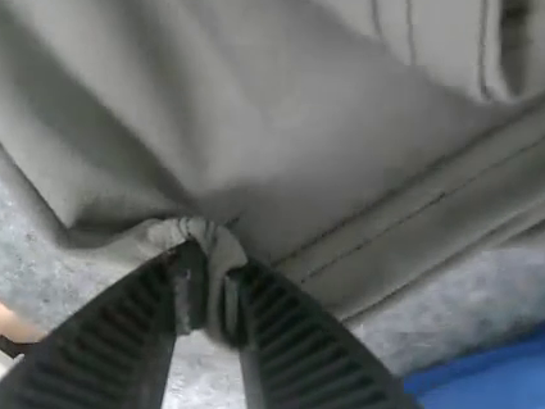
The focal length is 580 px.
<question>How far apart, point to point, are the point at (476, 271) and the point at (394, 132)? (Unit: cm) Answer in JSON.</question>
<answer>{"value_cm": 6.6}</answer>
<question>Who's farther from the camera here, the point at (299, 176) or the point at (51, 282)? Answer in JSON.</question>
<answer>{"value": "point at (51, 282)"}</answer>
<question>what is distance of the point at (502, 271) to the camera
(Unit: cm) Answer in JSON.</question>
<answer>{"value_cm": 18.6}</answer>
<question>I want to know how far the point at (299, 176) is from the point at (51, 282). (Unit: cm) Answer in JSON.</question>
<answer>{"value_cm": 11.2}</answer>
